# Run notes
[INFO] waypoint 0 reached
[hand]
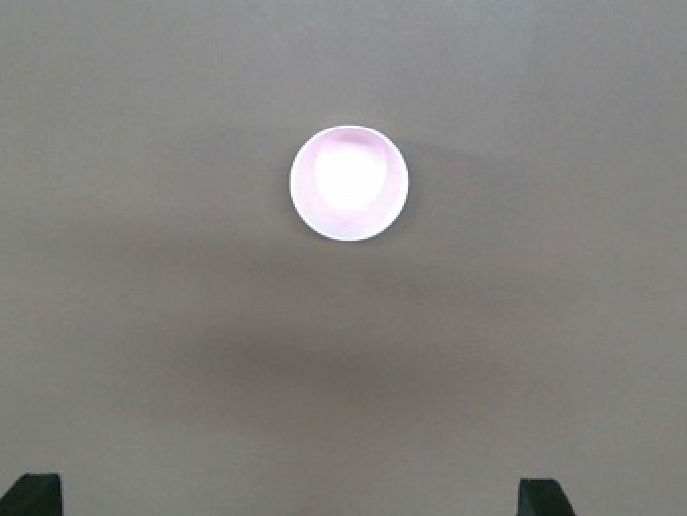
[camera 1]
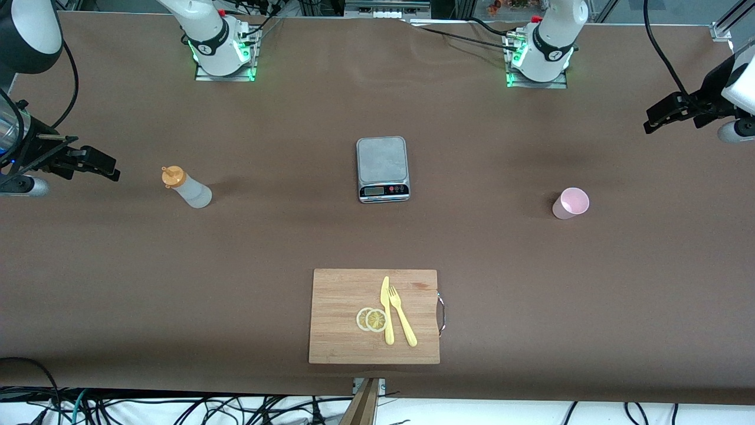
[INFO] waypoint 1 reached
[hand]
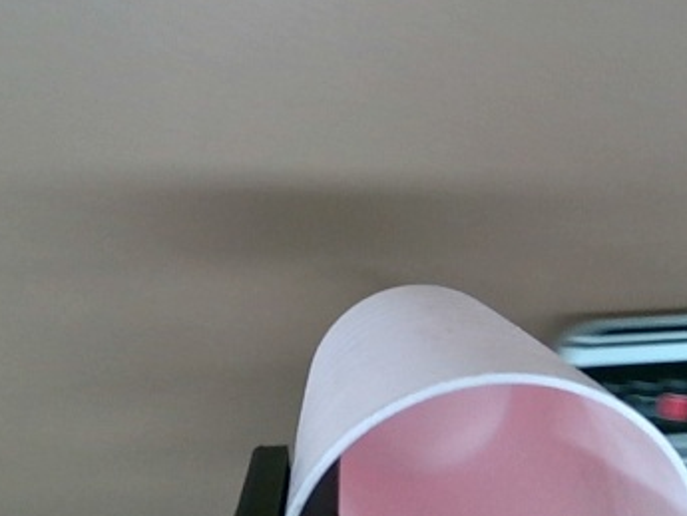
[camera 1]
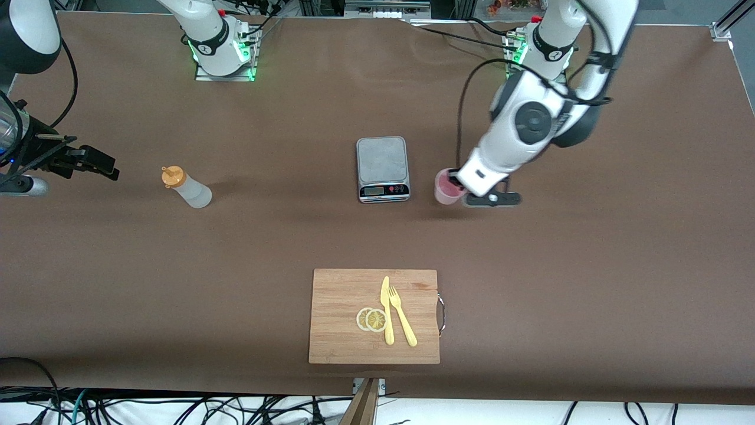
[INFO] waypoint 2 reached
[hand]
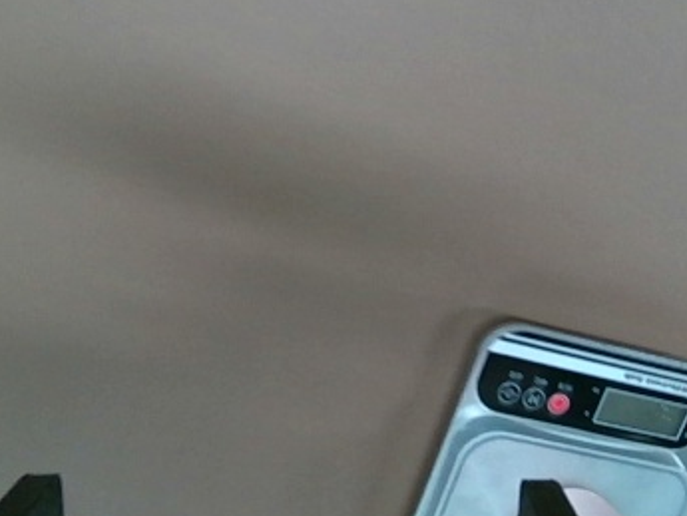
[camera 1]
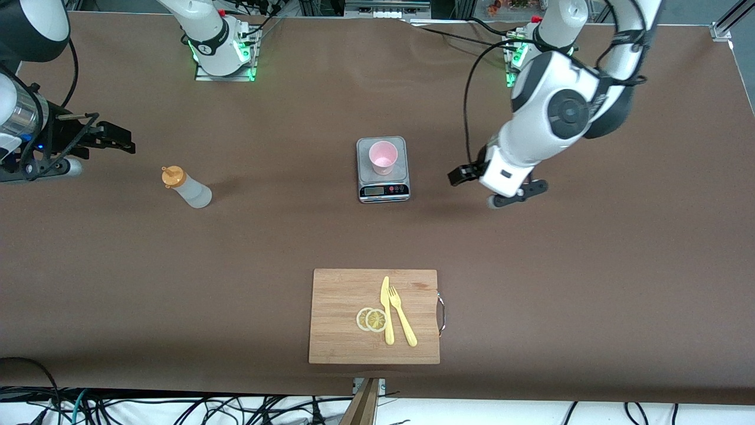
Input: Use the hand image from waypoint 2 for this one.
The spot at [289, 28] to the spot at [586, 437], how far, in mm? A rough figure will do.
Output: 265
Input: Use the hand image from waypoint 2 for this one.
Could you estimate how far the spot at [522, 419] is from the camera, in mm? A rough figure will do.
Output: 415
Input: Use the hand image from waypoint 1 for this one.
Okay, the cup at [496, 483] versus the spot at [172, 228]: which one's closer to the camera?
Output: cup at [496, 483]
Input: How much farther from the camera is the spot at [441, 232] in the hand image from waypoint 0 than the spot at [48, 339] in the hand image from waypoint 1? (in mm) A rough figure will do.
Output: 289
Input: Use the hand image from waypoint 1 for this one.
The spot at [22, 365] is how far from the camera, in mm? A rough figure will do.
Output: 300
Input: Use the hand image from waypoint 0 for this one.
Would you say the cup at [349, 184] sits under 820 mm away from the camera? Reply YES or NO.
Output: YES
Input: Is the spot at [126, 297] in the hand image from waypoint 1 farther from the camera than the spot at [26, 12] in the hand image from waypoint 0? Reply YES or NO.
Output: NO
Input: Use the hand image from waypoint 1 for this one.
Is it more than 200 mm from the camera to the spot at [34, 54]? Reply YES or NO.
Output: YES
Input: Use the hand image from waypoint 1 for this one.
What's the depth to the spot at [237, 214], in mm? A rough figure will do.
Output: 293
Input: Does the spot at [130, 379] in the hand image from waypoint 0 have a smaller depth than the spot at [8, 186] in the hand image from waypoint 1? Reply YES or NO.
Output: NO
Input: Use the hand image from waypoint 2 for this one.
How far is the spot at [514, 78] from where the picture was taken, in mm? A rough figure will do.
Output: 367
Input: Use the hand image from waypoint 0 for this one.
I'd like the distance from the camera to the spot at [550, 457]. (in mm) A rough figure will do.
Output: 632
